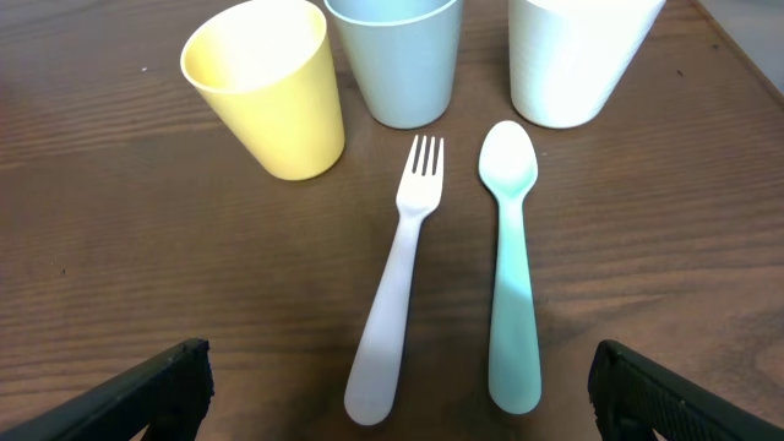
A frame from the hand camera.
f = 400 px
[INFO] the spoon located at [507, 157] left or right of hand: right
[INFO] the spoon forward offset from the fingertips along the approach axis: 16.0 centimetres
